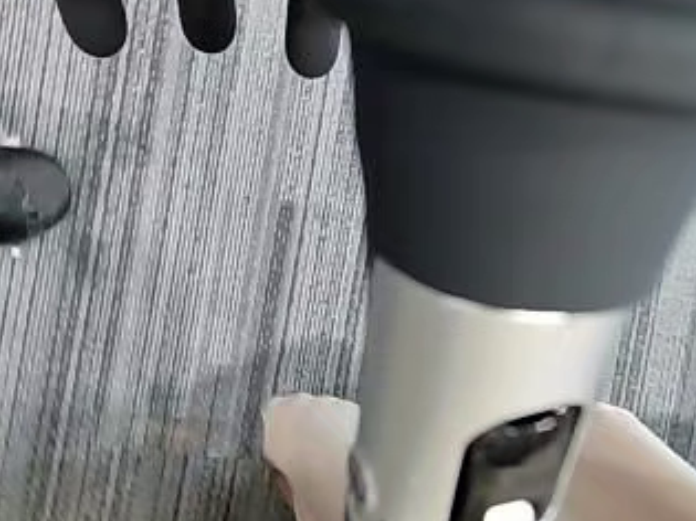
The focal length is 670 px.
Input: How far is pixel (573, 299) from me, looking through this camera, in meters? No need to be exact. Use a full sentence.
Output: Pixel (573, 299) appears at a camera distance of 0.07 meters.
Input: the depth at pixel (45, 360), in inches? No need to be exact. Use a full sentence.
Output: The distance between the lens and pixel (45, 360) is 21 inches.
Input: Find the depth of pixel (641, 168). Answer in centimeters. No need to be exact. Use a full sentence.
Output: The depth of pixel (641, 168) is 6 centimeters.
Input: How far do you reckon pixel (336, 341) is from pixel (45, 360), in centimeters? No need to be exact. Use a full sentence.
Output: A straight line from pixel (336, 341) to pixel (45, 360) would be 25 centimeters long.
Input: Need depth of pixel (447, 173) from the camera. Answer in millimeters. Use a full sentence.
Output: In camera coordinates, pixel (447, 173) has a depth of 64 millimeters.
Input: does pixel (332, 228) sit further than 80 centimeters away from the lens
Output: no
